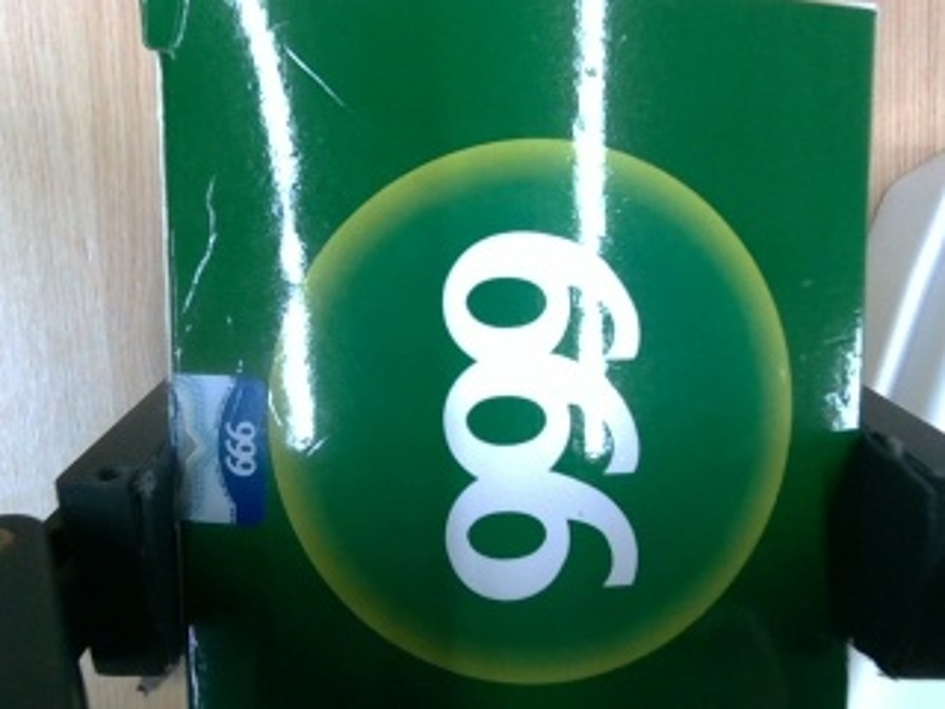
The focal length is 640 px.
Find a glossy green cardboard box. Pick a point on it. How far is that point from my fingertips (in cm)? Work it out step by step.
Where the fingertips would meet: at (498, 391), depth ≈ 11.2 cm
Glossy green cardboard box: at (515, 199), depth ≈ 6.9 cm
Forward = object depth - fingertip depth = 6.9 - 11.2 = -4.3 cm
Right of the fingertips ≈ -0.2 cm
Down from the fingertips ≈ -2.3 cm
Straight-line distance = √(forward² + right² + down²) = √((-4.3)² + (-0.2)² + (-2.3)²) = 4.9 cm
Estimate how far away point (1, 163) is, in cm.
12.7
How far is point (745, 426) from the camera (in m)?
0.074
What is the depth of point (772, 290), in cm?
7.2
